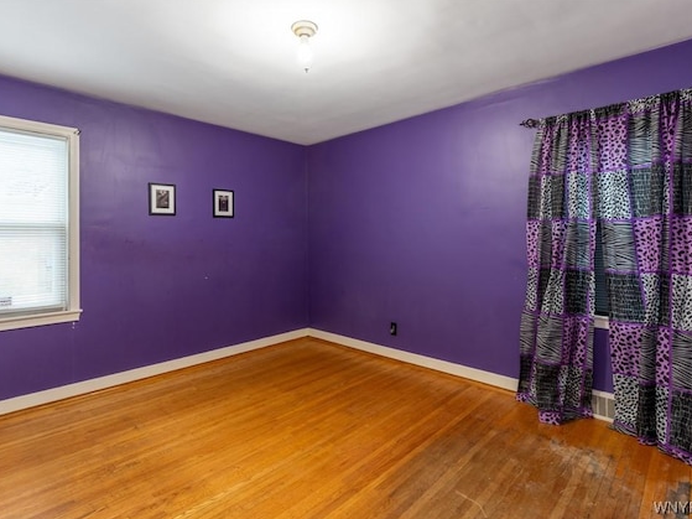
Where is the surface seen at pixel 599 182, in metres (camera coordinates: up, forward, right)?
(0.53, 2.66, 1.76)

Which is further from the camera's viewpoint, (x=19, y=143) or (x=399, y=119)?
(x=399, y=119)

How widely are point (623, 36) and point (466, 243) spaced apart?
174 cm

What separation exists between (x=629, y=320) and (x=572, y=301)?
0.34 m

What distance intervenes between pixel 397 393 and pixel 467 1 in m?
2.72

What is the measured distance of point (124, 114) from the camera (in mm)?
3246

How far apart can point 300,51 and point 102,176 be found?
2.14 meters

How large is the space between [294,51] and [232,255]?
2.35 metres

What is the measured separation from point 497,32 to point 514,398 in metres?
2.62

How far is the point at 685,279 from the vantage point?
231 centimetres

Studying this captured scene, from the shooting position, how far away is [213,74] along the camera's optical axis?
106 inches

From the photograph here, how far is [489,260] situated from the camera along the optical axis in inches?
130

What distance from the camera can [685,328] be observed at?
2.31m

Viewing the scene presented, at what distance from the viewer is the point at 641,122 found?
2.51 m

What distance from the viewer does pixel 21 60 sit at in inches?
94.8

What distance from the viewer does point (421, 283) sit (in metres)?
3.77

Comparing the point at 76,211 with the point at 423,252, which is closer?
the point at 76,211

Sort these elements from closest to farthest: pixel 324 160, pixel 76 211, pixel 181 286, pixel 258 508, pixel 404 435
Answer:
pixel 258 508 < pixel 404 435 < pixel 76 211 < pixel 181 286 < pixel 324 160

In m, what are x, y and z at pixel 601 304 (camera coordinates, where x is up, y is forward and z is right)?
(-0.32, 2.76, 1.82)

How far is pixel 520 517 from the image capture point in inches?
69.8

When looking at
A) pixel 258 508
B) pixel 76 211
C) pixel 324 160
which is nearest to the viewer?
pixel 258 508

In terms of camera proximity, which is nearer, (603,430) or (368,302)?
(603,430)

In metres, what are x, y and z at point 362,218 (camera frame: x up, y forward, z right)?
(0.47, 4.26, 0.18)
